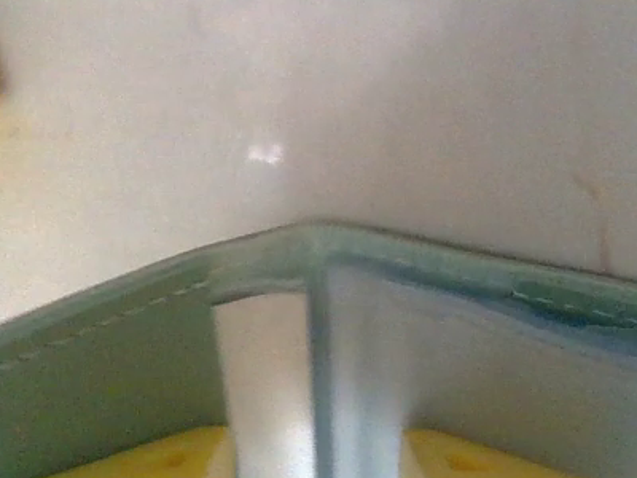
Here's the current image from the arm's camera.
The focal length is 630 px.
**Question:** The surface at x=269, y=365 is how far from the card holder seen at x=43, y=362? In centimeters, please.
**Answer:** 3.9 centimeters.

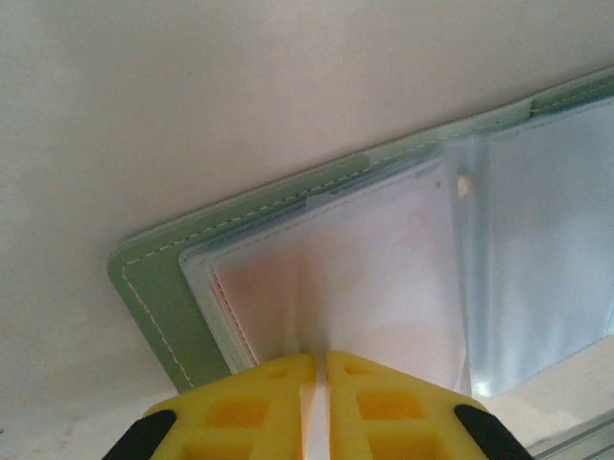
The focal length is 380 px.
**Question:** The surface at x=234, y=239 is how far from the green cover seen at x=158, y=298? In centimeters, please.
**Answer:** 2.2 centimeters.

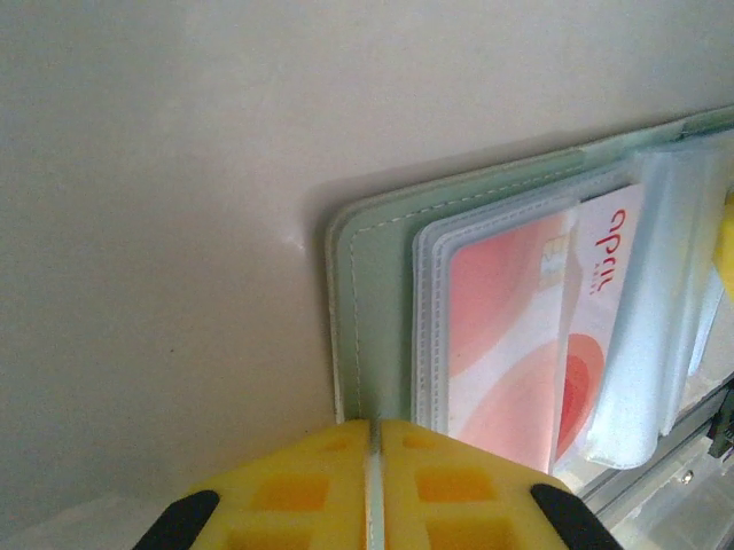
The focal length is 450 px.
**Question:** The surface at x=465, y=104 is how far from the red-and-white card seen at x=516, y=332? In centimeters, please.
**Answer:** 4.7 centimeters.

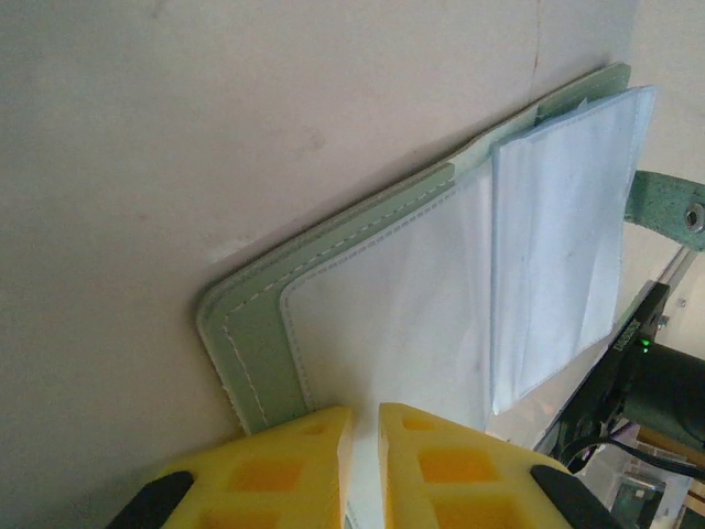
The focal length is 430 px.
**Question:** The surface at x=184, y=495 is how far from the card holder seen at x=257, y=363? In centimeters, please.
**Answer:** 2.3 centimeters.

